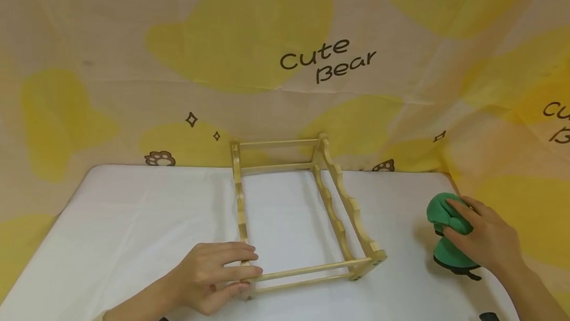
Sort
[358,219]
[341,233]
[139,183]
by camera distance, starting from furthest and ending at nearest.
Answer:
[139,183] → [341,233] → [358,219]

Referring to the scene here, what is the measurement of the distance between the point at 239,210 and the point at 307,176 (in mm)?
286

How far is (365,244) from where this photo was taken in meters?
0.43

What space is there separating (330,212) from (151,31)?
1.724 feet

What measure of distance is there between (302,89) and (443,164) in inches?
20.59

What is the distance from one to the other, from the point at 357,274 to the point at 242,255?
0.809 ft

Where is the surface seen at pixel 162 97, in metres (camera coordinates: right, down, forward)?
(-0.247, -0.140, 0.511)

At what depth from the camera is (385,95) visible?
53.2 cm

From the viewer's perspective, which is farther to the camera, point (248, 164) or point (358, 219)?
point (248, 164)

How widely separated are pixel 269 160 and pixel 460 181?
527mm

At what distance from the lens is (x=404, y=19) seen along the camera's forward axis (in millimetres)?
434

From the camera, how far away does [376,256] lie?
1.309ft

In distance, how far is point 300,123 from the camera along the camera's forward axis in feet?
1.97

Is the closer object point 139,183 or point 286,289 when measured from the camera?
point 286,289

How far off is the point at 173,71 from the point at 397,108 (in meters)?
0.47

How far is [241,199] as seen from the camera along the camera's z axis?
482mm

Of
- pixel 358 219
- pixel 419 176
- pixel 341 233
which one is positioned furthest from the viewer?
pixel 419 176

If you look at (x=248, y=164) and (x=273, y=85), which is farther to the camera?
(x=248, y=164)

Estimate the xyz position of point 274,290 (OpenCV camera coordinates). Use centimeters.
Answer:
(-2.1, 27.2, 46.3)

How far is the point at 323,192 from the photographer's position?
2.093 feet

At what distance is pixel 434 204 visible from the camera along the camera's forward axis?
0.49 metres

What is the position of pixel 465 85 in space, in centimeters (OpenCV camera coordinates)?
(40.2, -18.6, 55.2)

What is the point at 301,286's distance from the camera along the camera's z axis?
0.47 metres
